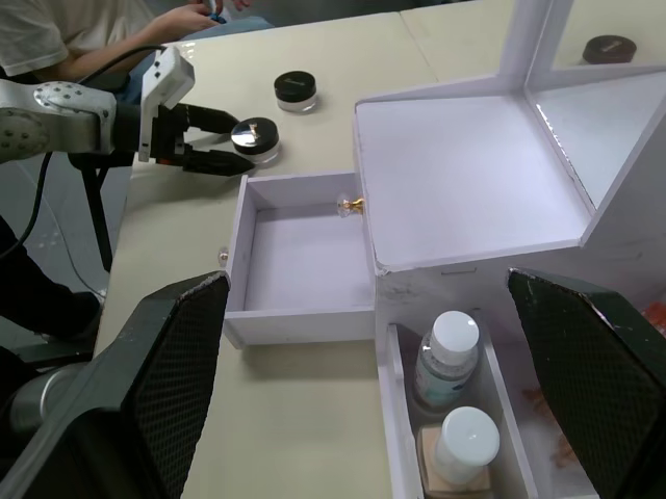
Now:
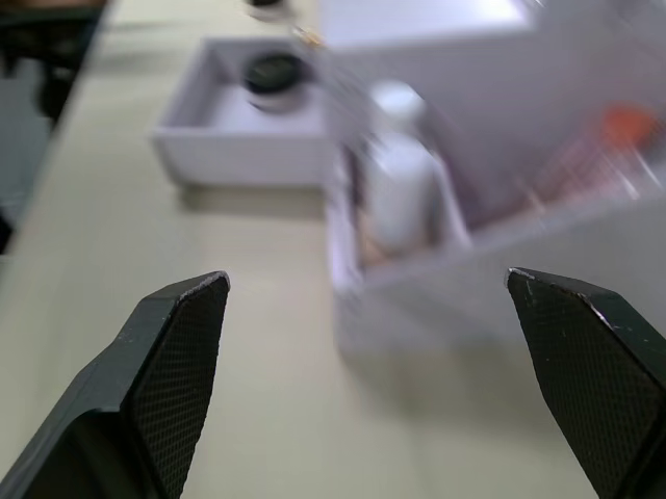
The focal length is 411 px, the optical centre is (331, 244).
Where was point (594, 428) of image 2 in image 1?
on the gripper
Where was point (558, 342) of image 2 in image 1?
on the gripper
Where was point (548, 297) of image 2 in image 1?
on the gripper
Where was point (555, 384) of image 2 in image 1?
on the gripper
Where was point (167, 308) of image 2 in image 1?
on the gripper
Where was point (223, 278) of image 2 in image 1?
on the gripper
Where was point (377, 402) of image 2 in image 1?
out of view
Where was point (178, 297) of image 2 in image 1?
on the gripper
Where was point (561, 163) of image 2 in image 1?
hidden
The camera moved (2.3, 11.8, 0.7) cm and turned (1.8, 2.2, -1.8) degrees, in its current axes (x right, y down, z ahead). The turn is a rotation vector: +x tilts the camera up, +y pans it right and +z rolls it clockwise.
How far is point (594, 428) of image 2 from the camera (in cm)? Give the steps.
Match in image 1: it moves with the camera, so can't triangulate
Depth: about 7.0 cm
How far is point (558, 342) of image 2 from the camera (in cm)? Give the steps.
Match in image 1: it moves with the camera, so can't triangulate
Depth: about 8.1 cm
